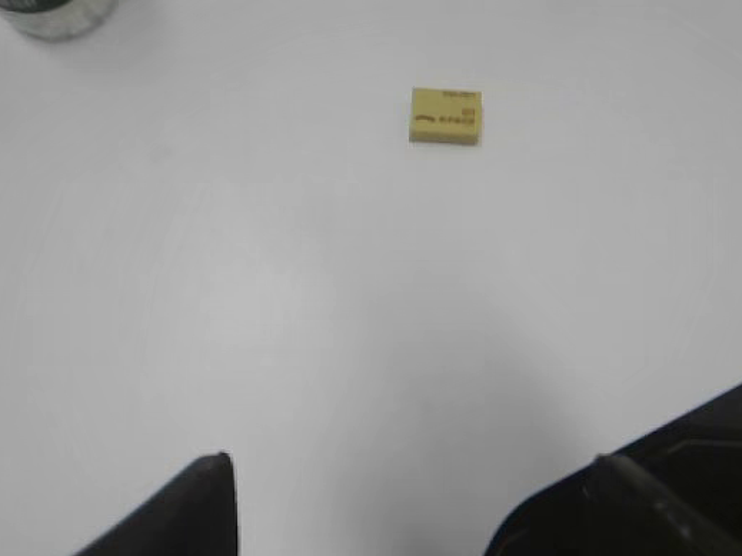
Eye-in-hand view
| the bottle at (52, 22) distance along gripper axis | 244 mm |
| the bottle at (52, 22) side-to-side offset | left 157 mm |
